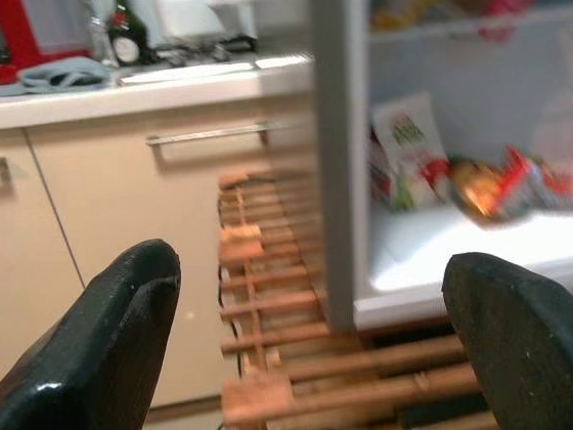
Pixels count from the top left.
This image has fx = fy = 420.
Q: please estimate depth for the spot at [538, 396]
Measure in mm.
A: approximately 68 mm
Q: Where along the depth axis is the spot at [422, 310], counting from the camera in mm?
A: approximately 361 mm
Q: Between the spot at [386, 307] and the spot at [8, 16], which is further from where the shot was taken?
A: the spot at [8, 16]
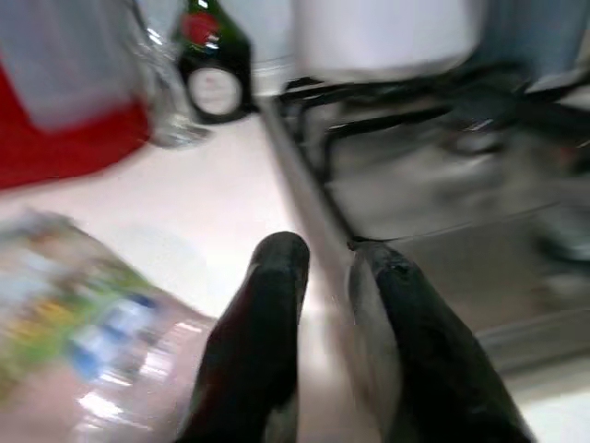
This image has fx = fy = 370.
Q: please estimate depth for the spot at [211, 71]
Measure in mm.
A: approximately 431 mm
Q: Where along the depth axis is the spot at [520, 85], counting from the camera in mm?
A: approximately 361 mm
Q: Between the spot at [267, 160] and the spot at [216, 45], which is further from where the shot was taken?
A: the spot at [216, 45]
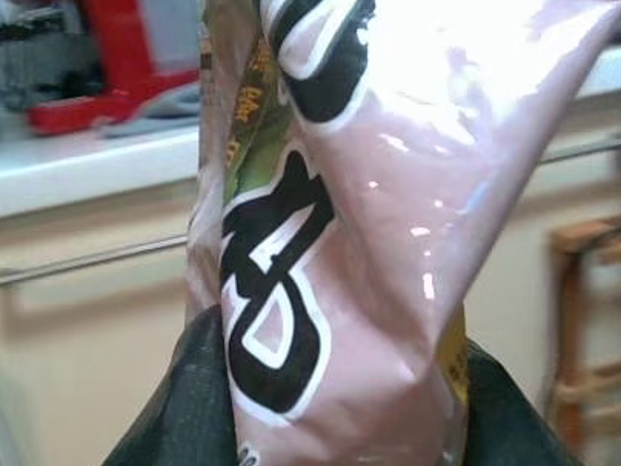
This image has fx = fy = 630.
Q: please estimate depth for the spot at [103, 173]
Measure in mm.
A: approximately 536 mm
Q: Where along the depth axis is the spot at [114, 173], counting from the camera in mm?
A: approximately 539 mm
